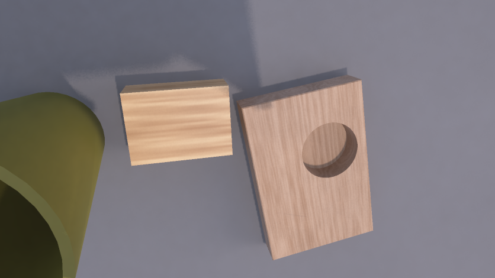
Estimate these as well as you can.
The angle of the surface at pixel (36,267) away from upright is 6°.
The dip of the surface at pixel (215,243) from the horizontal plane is 0°.
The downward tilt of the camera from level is 68°.
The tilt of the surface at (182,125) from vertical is 90°.
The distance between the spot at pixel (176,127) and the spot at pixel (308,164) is 3 inches.
